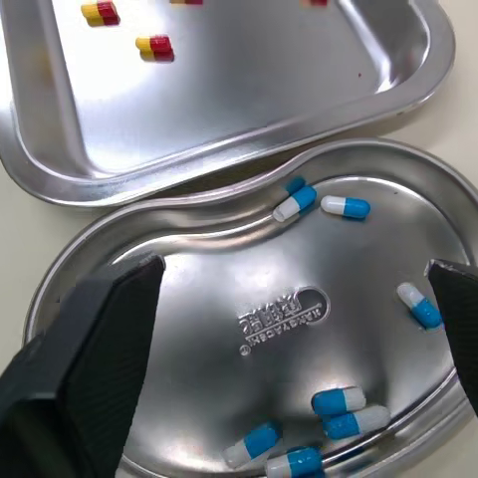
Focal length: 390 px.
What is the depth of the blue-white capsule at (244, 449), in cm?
13.4
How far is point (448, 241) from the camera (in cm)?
16.4
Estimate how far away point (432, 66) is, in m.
0.176
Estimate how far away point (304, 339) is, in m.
0.152
